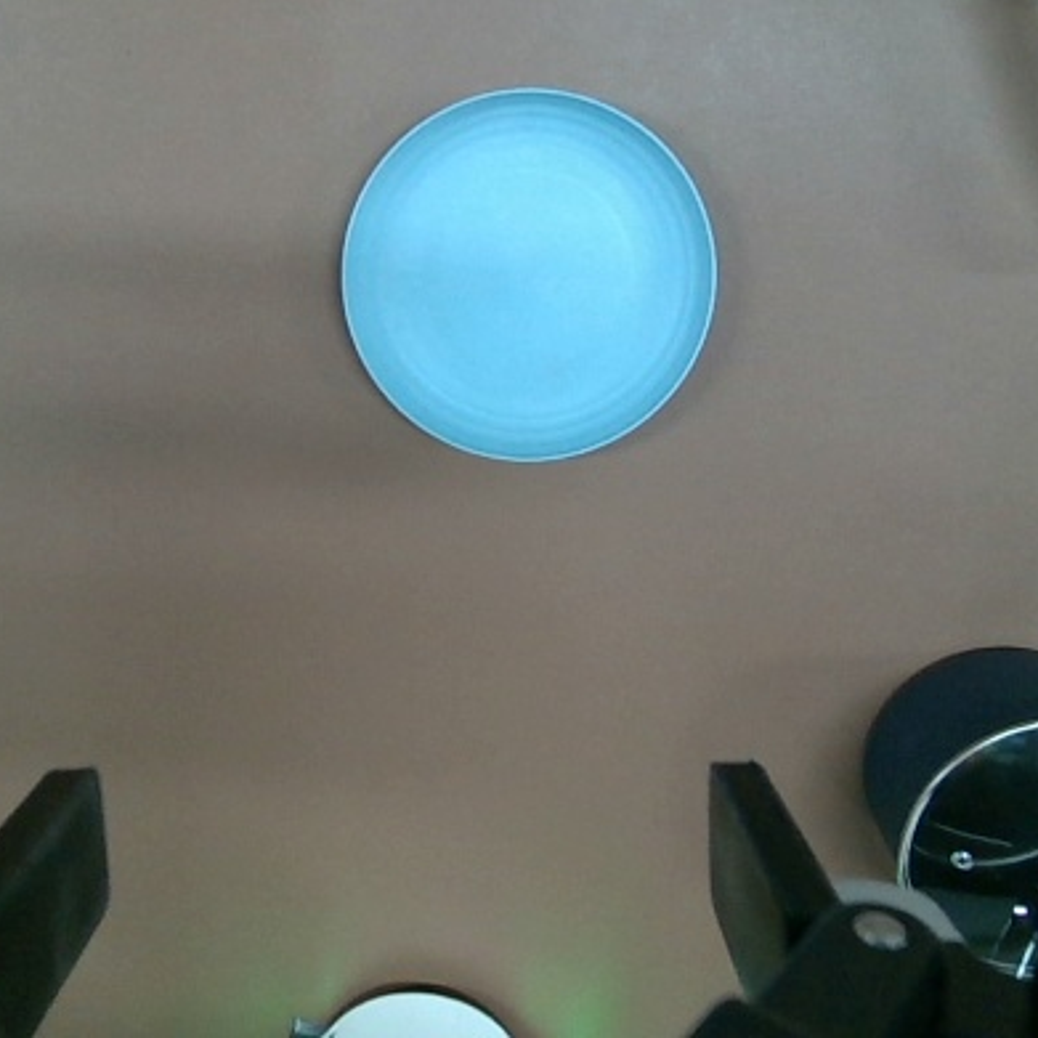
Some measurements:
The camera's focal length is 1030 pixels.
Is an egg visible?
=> No.
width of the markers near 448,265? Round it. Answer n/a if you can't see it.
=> n/a
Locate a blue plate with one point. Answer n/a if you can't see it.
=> 526,274
